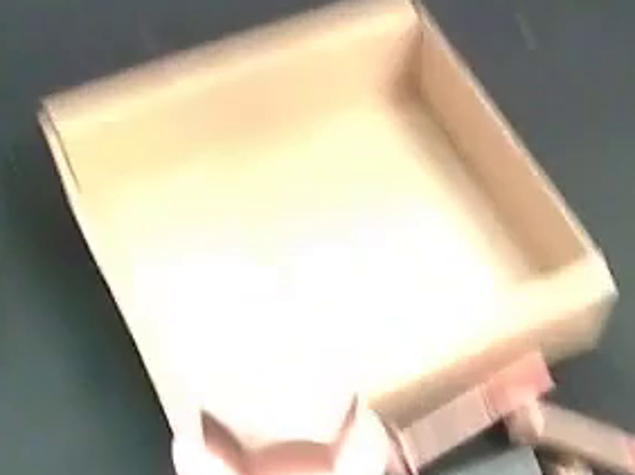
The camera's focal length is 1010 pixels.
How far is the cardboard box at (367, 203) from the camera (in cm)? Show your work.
Real size: about 18.9 cm
Opposite edges: (119, 301), (519, 144)
Apparent size = sqrt((519 - 119)^2 + (301 - 144)^2) = 430 px
Distance = focal length * real size / apparent size = 1010 * 18.9 / 430 = 44.4 cm
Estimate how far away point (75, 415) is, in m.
0.416
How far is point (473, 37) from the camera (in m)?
0.543
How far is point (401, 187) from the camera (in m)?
0.478
